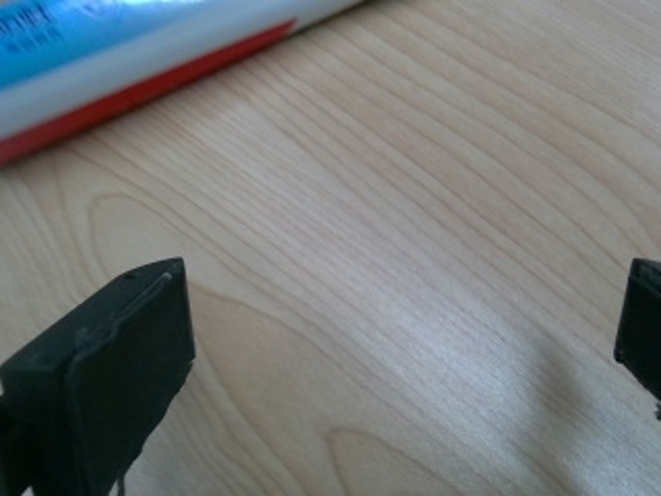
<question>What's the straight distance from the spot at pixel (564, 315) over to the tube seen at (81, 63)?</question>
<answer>0.153 m</answer>
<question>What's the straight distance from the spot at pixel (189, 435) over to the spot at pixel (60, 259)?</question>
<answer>0.065 m</answer>
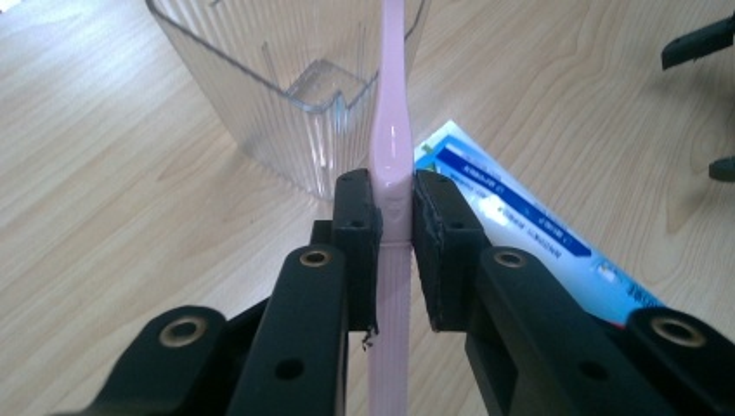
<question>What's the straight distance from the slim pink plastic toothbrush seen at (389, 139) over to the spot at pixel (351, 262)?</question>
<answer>0.035 m</answer>
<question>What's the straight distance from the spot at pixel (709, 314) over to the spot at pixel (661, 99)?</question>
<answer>0.166 m</answer>
